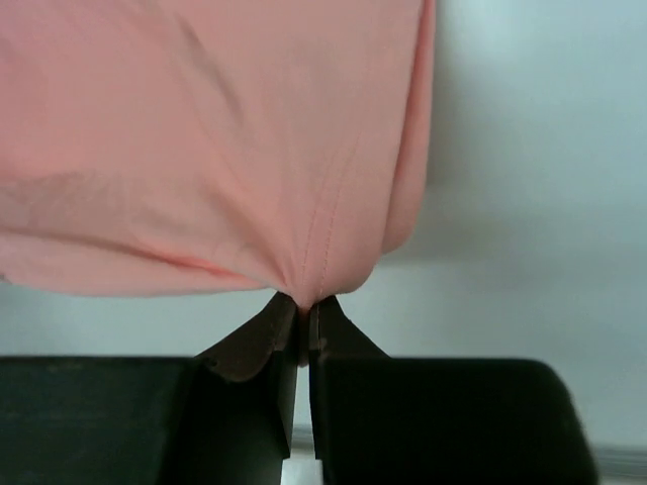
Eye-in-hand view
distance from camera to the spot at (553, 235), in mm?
314 mm
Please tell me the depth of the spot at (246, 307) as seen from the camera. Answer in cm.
41.8 cm
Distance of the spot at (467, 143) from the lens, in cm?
31.6 cm
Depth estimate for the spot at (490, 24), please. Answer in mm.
290 mm
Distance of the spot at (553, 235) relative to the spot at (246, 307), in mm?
294 mm
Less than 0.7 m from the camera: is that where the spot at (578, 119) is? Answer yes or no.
Yes
